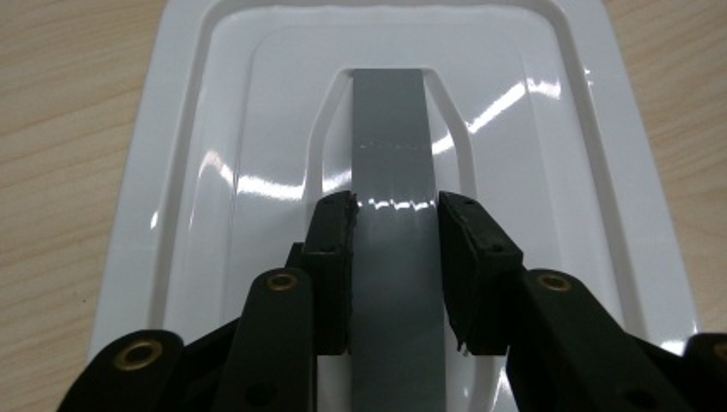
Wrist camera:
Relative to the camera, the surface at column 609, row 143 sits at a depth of 4.9 inches.
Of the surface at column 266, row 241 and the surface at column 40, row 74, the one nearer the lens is the surface at column 266, row 241.
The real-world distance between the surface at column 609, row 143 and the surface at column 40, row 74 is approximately 8.3 inches.
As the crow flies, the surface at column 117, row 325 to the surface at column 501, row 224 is 4.8 inches.
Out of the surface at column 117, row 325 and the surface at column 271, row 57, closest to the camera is the surface at column 117, row 325.
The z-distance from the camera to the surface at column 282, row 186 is 5.0 inches.
